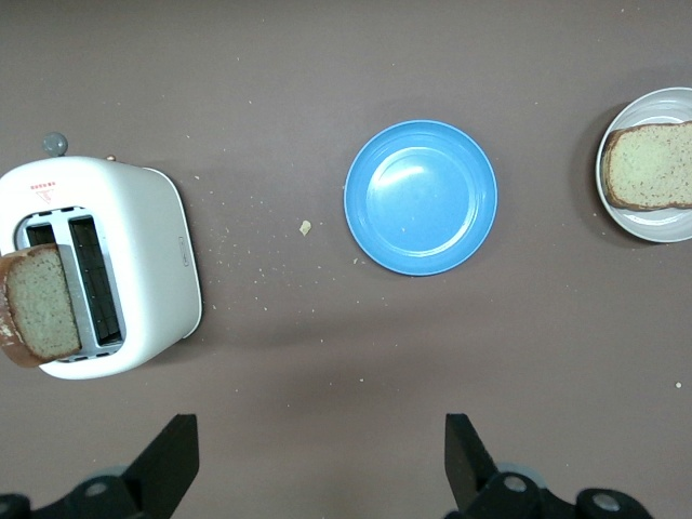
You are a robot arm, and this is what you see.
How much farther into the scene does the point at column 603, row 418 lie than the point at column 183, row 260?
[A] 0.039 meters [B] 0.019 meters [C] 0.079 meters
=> C
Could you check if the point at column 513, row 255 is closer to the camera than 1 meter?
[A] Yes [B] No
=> A
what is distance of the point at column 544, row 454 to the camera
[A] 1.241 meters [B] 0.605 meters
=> B
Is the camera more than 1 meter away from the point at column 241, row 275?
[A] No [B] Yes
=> A
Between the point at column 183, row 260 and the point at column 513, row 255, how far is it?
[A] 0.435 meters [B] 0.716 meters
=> A
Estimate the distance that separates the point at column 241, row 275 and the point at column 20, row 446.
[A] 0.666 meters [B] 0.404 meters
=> B
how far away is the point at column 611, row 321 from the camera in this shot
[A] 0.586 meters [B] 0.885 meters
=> A
